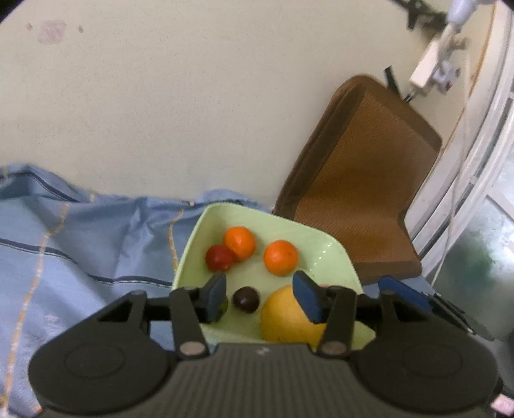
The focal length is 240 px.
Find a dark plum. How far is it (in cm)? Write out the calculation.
Position in the image: (246, 299)
Edge pixels: (239, 310), (253, 288)
Size in pixels = √((253 − 239)² + (310 − 288)²) = 26 px
Physical size ≈ 2.3 cm
Depth = focal length × physical size ÷ size in pixels = 240 × 2.3 ÷ 26 = 21.2 cm
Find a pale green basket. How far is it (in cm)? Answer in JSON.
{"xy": [334, 248], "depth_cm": 28.0}
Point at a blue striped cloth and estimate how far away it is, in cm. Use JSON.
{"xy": [80, 241], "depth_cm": 19.8}
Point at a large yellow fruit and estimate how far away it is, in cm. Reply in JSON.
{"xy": [286, 315], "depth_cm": 16.9}
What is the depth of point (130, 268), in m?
0.204
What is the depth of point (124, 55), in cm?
16.7
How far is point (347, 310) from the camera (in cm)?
8.2
